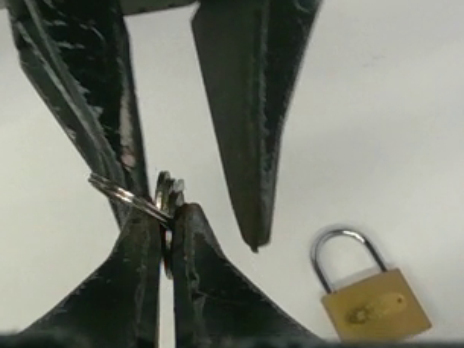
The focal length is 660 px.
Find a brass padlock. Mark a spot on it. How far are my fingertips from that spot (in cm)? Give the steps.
Where the fingertips would meet: pixel (169, 216), depth ≈ 15.0 cm
Brass padlock: pixel (375, 307), depth ≈ 49.4 cm
Ahead = object depth - fingertip depth = 49.4 - 15.0 = 34.4 cm
Right of the fingertips ≈ 15.1 cm
Down from the fingertips ≈ 10.8 cm
Total distance = √(ahead² + right² + down²) = √(34.4² + 15.1² + 10.8²) = 39.1 cm
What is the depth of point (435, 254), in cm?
53.2
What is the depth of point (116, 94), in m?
0.157
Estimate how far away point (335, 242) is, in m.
0.539
